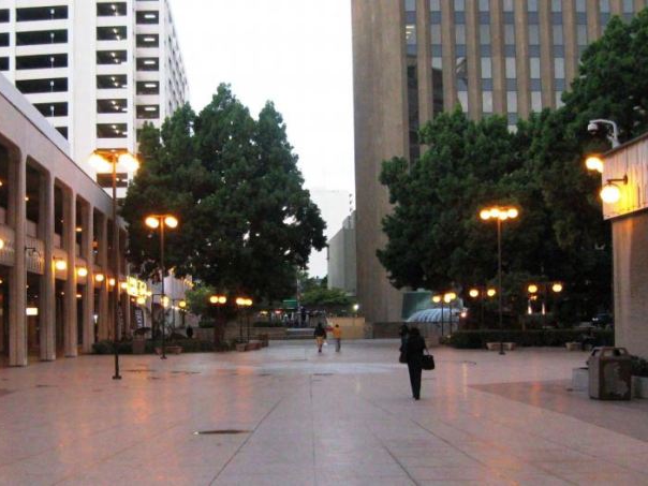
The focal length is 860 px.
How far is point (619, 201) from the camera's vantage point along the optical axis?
67.1 feet

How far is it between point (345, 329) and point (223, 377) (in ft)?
162

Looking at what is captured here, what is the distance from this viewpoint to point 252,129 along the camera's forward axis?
51.5 meters

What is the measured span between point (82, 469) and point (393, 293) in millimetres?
69380

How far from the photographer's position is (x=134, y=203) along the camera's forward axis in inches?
1997

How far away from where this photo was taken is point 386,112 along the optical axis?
79.2m

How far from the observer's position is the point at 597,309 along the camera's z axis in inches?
2259

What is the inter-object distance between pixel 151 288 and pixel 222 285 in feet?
98.8

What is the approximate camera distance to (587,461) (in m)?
10.2

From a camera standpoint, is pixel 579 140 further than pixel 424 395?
Yes

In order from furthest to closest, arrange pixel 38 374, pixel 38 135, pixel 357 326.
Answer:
pixel 357 326 → pixel 38 135 → pixel 38 374

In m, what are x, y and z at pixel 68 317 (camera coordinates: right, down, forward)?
(-12.66, 3.66, 42.40)

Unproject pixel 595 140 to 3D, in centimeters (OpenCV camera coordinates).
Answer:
(978, -371, 3148)

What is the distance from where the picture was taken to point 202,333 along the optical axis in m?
73.7

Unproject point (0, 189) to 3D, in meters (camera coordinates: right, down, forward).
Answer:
(-16.74, -2.78, 44.23)

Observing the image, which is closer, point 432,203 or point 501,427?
point 501,427

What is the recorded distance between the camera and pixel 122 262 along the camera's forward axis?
58.2 meters

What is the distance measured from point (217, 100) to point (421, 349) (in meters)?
37.1

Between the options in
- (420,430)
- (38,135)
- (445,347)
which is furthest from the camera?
(445,347)

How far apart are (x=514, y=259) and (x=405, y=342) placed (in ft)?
102

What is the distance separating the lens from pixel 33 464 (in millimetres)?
10214

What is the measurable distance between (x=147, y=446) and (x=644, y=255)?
1267cm
